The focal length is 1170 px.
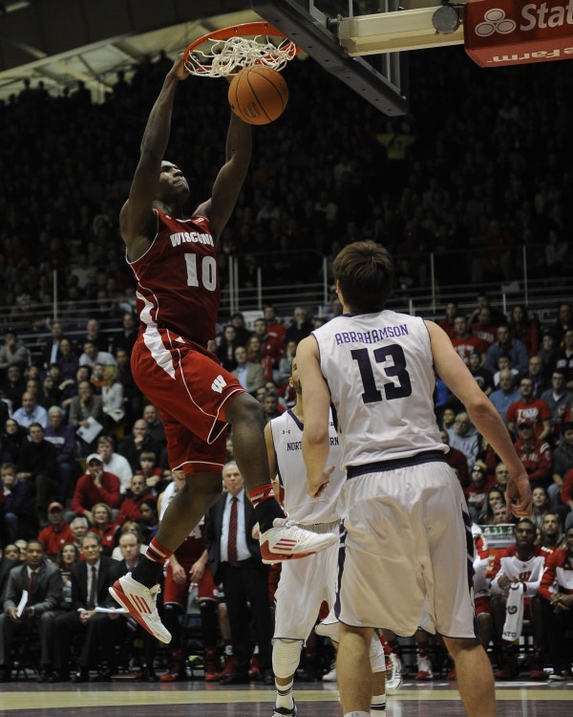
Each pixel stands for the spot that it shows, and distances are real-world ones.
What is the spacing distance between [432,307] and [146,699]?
8956mm

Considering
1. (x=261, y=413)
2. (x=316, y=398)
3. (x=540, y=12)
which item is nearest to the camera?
(x=316, y=398)

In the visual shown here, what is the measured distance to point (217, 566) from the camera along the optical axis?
12.0 m

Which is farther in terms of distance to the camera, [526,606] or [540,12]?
[526,606]

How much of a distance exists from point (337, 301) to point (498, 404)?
308 centimetres

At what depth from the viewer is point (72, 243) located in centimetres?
2316

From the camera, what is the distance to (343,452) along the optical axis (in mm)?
5000

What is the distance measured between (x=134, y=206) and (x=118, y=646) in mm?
7868

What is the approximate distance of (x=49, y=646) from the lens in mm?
12594

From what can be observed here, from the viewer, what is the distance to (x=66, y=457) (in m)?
16.3

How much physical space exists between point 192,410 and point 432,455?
1.52 meters

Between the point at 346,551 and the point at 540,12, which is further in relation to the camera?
the point at 540,12

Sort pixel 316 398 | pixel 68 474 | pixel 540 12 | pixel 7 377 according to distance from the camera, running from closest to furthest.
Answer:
pixel 316 398 < pixel 540 12 < pixel 68 474 < pixel 7 377

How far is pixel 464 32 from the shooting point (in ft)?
24.4

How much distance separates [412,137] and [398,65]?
1360 centimetres

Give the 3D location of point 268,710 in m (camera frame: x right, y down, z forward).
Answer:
(-0.13, 2.62, 8.66)

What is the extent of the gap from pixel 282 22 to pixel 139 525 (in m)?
7.91

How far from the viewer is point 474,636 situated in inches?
189

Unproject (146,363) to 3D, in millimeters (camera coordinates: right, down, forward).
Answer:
(-731, 27, 6086)

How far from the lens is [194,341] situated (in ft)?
20.5

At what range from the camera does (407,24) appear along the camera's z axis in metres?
7.55

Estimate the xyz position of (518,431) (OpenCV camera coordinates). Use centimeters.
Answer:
(270, 85, 1359)

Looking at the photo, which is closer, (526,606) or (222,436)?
(222,436)
